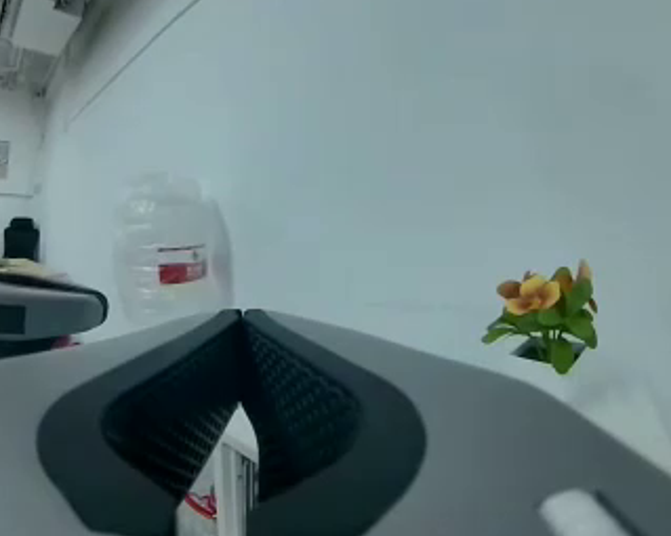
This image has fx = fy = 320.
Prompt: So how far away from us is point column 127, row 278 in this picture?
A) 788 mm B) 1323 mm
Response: A

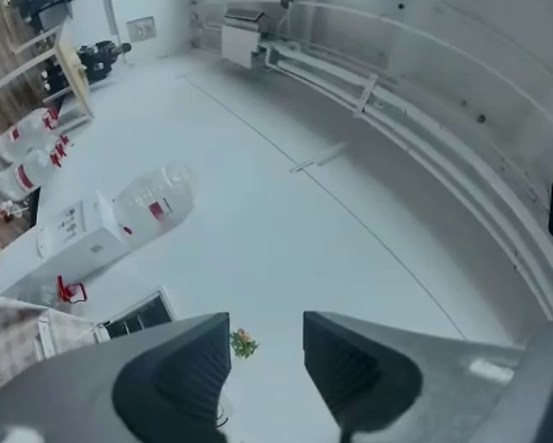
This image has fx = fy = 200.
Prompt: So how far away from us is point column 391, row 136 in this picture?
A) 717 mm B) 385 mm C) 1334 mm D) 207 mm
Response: C

